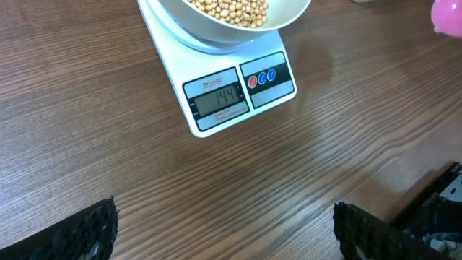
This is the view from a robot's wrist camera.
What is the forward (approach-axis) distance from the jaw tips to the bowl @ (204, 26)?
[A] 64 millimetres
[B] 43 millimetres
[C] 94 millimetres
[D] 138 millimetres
[D]
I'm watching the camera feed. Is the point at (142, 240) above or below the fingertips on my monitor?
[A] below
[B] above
[A]
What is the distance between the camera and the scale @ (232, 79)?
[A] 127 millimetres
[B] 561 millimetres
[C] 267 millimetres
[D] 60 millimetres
[C]
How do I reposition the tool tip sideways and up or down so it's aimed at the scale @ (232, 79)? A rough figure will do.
1 millimetre to the right; 7 millimetres up.
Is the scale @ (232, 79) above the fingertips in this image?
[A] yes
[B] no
[A]
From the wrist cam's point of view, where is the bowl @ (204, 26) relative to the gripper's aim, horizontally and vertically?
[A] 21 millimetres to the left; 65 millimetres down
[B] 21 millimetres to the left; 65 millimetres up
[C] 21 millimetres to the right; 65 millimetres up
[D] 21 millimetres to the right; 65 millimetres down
[B]
